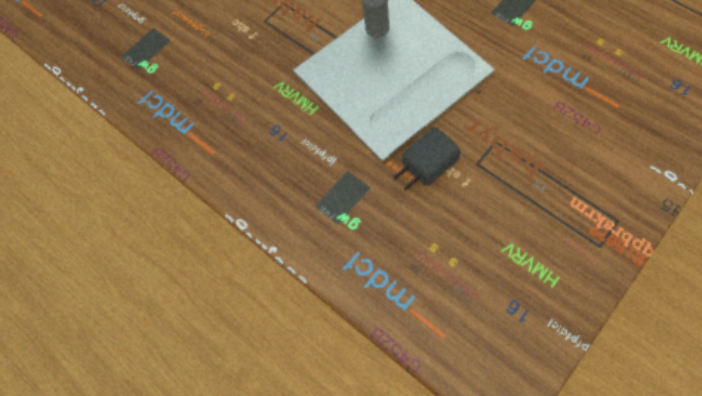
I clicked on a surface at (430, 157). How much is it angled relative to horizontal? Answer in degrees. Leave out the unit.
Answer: 2
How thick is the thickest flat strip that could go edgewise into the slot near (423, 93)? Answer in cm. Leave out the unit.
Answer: 3
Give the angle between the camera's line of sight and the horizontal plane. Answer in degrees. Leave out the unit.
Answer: 66
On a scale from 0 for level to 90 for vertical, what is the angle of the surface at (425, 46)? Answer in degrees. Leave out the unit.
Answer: 0
